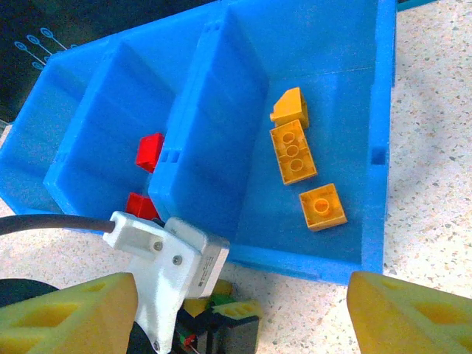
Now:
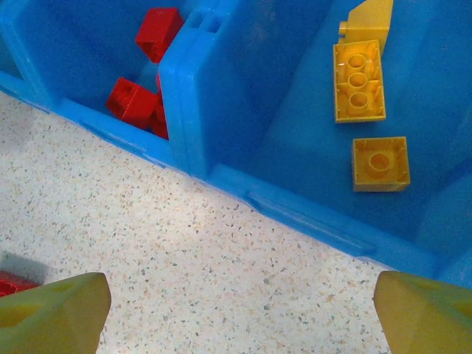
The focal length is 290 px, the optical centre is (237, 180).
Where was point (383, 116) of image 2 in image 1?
[315, 171]
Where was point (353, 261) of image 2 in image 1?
[329, 286]
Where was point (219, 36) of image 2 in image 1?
[179, 164]
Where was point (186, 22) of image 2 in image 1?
[158, 159]
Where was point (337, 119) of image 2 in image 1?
[285, 183]
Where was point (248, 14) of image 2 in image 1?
[195, 142]
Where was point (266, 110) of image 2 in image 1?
[236, 189]
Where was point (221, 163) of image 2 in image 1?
hidden
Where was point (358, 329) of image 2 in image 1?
[346, 340]
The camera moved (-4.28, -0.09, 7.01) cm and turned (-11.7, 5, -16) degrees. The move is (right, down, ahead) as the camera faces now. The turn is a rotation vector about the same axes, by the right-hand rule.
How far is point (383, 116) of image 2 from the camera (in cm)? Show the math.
Same point in image 1: (315, 171)
Lens distortion: small
Corrected for the turn = (315, 171) rotated by (11.7, -5, 16) degrees = (298, 131)
Disparity in x = 298 - 383 = -85 px
Pixels from centre = 298 - 237 = 61 px
Depth = (focal length * move right - pixels from centre * move ahead) / disparity = (290 * (-4.28) - 61 * 7.01) / (-85) = (-1241.2 - 427.61) / (-85) = -1668.81 / (-85) = 19.6 cm
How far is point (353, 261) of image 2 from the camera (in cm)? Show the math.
Same point in image 1: (329, 286)
Lens distortion: small
Corrected for the turn = (329, 286) rotated by (11.7, -5, 16) degrees = (276, 238)
Disparity in x = 276 - 353 = -77 px
Pixels from centre = 276 - 237 = 39 px
Depth = (focal length * move right - pixels from centre * move ahead) / disparity = (290 * (-4.28) - 39 * 7.01) / (-77) = (-1241.2 - 273.39) / (-77) = -1514.59 / (-77) = 19.7 cm
